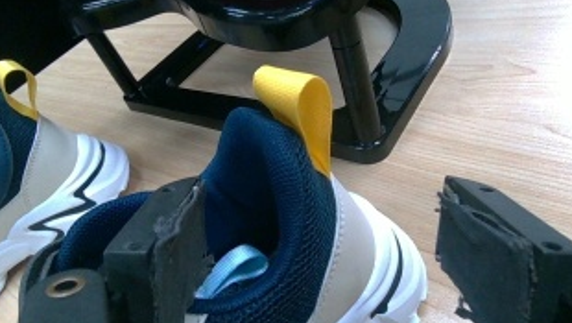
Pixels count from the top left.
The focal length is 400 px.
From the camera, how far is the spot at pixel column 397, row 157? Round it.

0.24 m

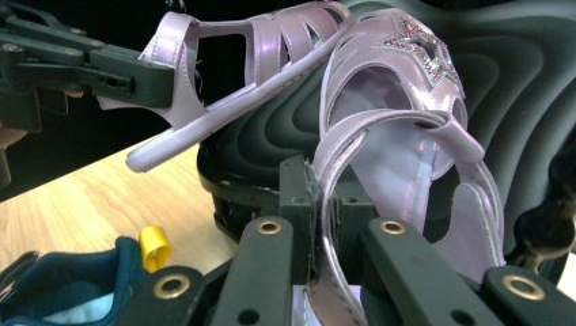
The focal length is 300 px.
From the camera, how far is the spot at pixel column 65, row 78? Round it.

0.14 m

